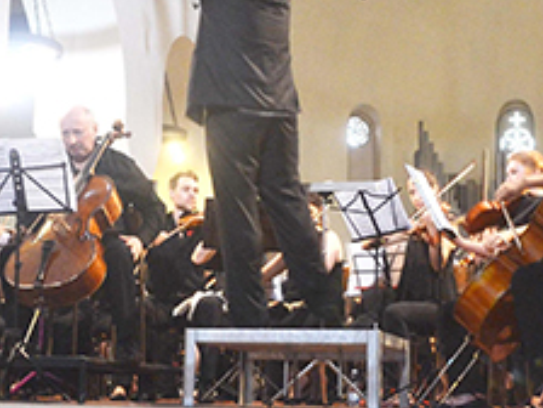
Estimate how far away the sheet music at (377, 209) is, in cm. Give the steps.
Endpoints: (343, 217), (402, 203)
Actual size ≈ 27.3 cm
Apparent size = √((402 - 343)² + (217 - 203)²) = 61 px
Focal length ≈ 1190 px
Distance = focal length · actual size / apparent size = 1190 · 27.3 / 61 = 532.6 cm
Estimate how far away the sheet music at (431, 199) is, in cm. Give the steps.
Endpoints: (414, 166), (445, 233)
Actual size ≈ 29.7 cm
Apparent size = √((445 - 414)² + (233 - 166)²) = 74 px
Distance = focal length · actual size / apparent size = 1190 · 29.7 / 74 = 477.6 cm
